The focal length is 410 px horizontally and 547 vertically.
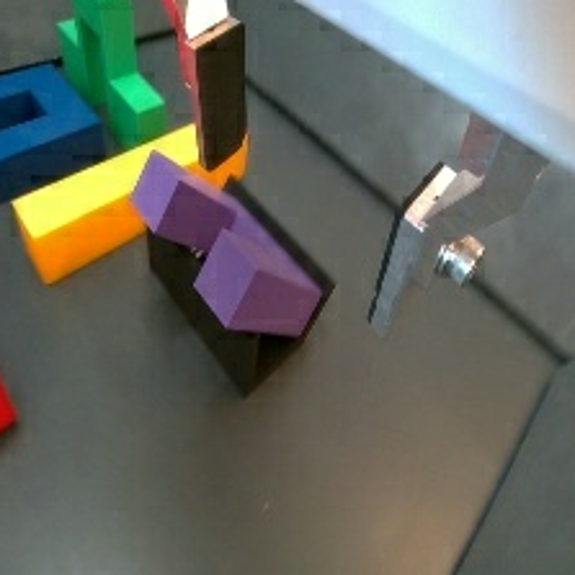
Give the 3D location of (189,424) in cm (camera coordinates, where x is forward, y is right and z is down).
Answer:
(26.1, -6.4, 6.7)

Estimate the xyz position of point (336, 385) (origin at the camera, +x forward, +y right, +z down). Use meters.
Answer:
(0.299, 0.036, 0.054)

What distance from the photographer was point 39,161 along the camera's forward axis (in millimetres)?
343

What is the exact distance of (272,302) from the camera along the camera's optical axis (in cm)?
24.3

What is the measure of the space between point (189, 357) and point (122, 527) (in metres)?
0.096

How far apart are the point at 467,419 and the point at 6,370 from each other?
12.83 inches

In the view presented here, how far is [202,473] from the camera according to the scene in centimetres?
24.5

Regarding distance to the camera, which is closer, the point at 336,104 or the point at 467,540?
the point at 467,540

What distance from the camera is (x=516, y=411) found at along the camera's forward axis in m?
0.317

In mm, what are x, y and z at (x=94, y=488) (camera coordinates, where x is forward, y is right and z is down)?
(227, -113, 88)

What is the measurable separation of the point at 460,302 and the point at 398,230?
0.290m

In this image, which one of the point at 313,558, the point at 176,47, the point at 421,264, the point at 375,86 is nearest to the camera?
the point at 421,264

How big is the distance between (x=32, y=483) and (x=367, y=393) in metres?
0.222

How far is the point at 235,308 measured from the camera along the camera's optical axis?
0.708ft

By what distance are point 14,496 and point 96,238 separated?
150 millimetres

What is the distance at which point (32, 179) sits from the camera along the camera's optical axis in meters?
0.345

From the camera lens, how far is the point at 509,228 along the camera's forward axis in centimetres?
38.0

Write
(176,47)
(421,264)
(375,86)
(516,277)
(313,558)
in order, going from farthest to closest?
(176,47)
(375,86)
(516,277)
(313,558)
(421,264)

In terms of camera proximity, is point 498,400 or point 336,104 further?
point 336,104

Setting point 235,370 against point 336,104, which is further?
point 336,104

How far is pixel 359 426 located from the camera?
283 millimetres

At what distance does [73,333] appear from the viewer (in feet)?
0.918

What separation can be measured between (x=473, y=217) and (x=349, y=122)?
14.85 inches
